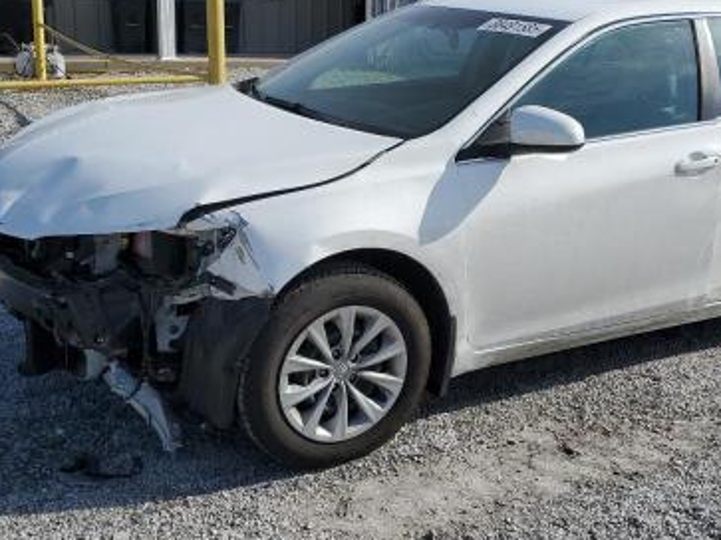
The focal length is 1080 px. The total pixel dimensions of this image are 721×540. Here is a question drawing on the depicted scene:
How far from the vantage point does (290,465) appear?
379 cm

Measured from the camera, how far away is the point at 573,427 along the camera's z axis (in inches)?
167

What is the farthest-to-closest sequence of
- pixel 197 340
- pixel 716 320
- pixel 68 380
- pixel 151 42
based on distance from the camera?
1. pixel 151 42
2. pixel 716 320
3. pixel 68 380
4. pixel 197 340

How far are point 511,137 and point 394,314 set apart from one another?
788 mm

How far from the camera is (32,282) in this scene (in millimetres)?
3724

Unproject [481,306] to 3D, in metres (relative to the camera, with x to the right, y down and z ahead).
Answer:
(0.45, 0.14, 4.00)

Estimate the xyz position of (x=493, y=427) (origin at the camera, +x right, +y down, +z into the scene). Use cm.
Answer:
(53, 62, 425)

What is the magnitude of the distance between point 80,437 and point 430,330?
4.40ft

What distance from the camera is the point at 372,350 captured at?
383cm

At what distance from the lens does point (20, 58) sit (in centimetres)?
1401

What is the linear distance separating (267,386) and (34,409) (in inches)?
46.3

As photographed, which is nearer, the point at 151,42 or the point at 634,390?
the point at 634,390

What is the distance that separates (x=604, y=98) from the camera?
4.33 meters

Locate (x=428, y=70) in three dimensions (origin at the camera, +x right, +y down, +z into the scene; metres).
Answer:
(0.29, -0.84, 4.54)

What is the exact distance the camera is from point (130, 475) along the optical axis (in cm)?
380

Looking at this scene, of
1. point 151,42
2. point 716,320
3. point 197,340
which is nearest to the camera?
point 197,340

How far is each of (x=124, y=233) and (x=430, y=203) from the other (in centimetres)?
105

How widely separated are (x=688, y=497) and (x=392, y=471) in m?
1.04

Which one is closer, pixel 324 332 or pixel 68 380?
pixel 324 332

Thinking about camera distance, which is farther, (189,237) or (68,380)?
(68,380)

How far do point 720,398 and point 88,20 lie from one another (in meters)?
15.6

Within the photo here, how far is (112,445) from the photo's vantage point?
13.1 ft

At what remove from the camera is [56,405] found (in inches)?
169
